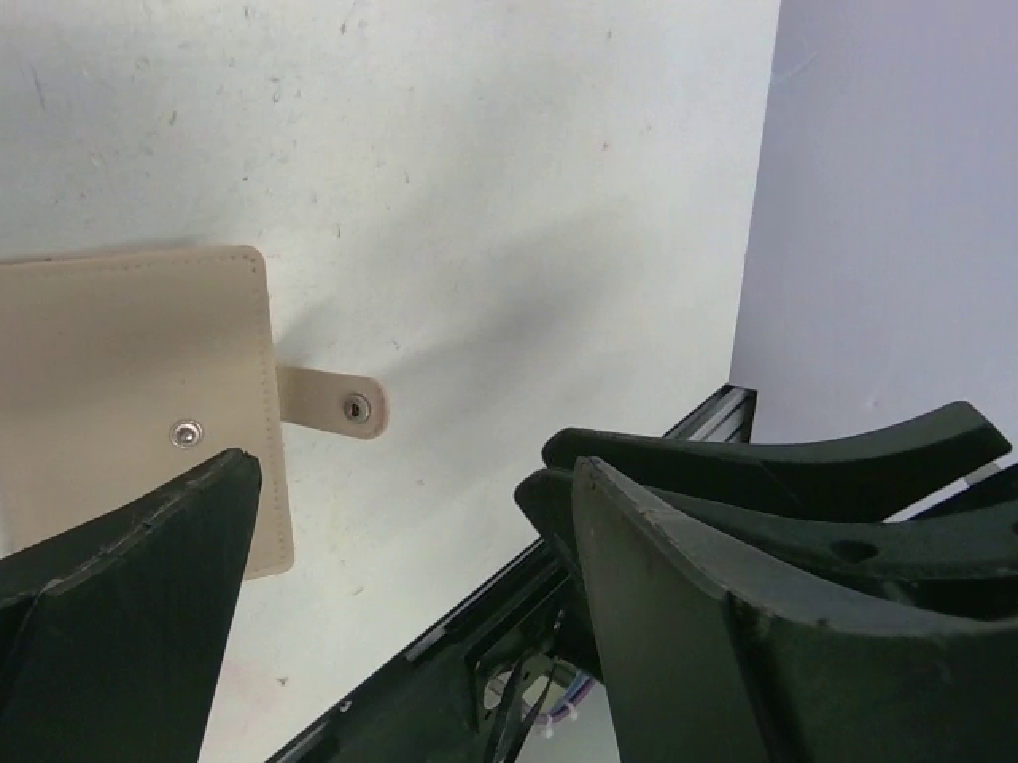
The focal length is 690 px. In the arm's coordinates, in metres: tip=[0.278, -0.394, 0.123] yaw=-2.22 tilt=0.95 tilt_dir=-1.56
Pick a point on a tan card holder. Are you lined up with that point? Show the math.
Tan card holder: at (132, 382)
Going straight down, the gripper lands at: (219, 382)
Gap right in the image ≈ -0.020 m
Gap up in the image ≈ 0.002 m
Image right, in the arm's axes = (cos(yaw), sin(yaw)) = (cos(-2.22), sin(-2.22)) = (-0.605, -0.797)
Image up, in the arm's axes = (-sin(yaw), cos(yaw)) = (0.797, -0.605)
Move = gap right × image right + gap up × image up = -0.020 × (-0.605, -0.797) + 0.002 × (0.797, -0.605) = (0.014, 0.015) m
Target = tip + move = (0.278, -0.394) + (0.014, 0.015) = (0.292, -0.379) m
Length of the move = √(0.014² + 0.015²) = 0.021 m
Lined up (within 0.02 m)? 0.021 ≥ 0.02, so no
